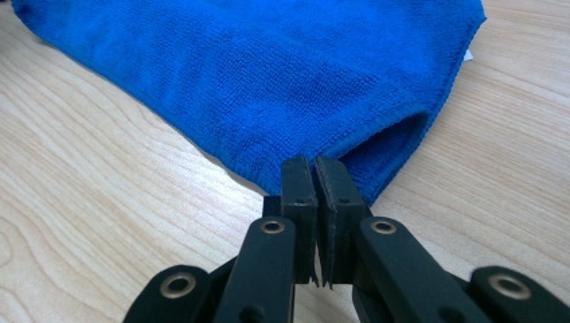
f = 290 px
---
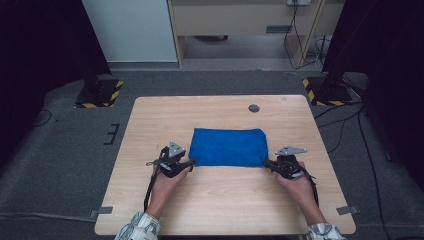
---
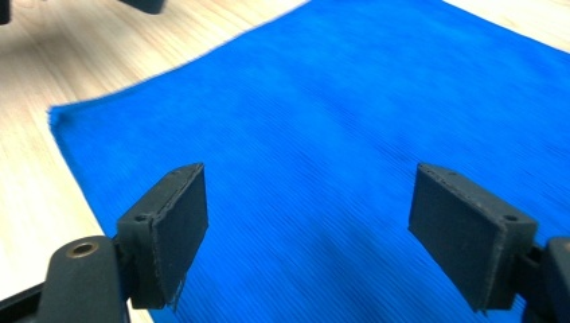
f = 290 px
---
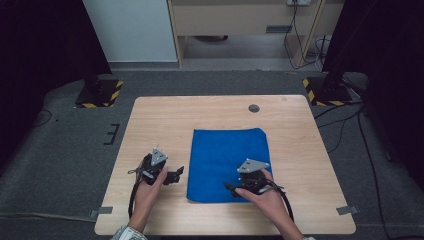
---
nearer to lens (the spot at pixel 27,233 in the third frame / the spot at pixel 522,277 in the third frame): the spot at pixel 522,277 in the third frame
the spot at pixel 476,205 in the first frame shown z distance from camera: 4.7 inches
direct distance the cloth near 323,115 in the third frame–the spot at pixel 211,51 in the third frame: 4.2 inches
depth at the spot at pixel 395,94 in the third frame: 7.4 inches
